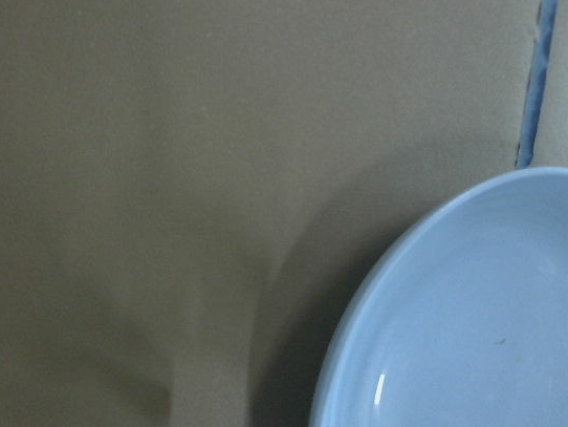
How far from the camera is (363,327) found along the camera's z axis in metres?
0.173

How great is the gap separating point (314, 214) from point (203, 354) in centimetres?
6.1

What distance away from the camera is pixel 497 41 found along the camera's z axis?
0.201 m

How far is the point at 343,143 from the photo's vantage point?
6.98 inches

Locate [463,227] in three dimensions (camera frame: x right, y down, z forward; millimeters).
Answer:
(70, 5, 190)

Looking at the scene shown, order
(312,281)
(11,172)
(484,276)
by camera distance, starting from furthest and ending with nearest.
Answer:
(484,276) → (312,281) → (11,172)

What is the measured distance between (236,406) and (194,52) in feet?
0.392

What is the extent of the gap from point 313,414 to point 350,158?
0.312 feet

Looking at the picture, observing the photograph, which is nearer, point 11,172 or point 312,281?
point 11,172

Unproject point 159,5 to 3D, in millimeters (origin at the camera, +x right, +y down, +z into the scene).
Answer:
(-38, -63, 148)

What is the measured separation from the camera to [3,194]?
13.6 cm

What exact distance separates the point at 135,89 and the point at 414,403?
0.514 feet

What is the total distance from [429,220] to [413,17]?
0.254ft

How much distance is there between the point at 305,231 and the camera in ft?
0.572

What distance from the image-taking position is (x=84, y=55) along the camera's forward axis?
0.141 m

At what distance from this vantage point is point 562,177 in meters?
0.189

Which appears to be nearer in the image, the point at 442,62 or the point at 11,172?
the point at 11,172

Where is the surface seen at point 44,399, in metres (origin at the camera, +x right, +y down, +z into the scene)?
(-0.072, 0.056, 0.145)

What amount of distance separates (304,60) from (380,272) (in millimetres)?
78

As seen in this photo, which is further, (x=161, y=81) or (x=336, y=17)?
(x=336, y=17)

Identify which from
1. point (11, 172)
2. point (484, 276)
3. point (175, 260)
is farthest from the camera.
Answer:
point (484, 276)

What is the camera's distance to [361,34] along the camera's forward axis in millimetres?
176

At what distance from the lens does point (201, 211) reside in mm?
159
